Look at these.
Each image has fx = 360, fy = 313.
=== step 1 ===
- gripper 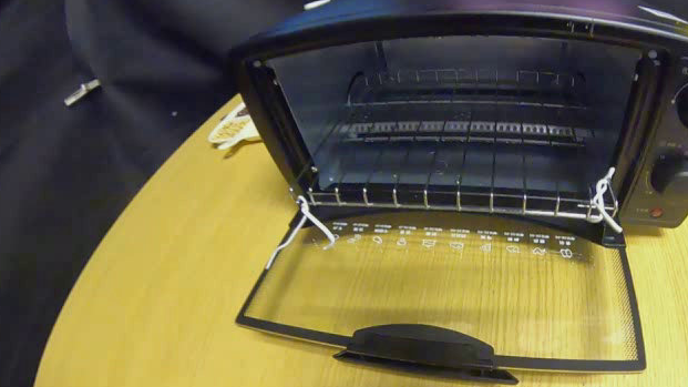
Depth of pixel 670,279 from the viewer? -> 19.0 centimetres.
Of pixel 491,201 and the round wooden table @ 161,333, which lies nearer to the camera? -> Pixel 491,201.
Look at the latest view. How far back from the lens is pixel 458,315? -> 22.8 centimetres.
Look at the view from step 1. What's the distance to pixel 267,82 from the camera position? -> 24.8 centimetres.
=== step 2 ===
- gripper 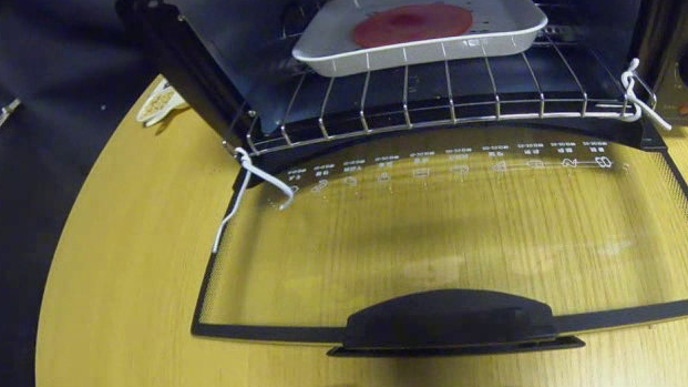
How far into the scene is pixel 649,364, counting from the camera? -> 11.3 centimetres.
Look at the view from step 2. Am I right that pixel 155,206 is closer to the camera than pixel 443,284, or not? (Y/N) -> N.
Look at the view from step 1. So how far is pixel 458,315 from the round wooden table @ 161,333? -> 28.5 centimetres.
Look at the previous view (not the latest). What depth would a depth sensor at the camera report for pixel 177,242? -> 40.7 centimetres.
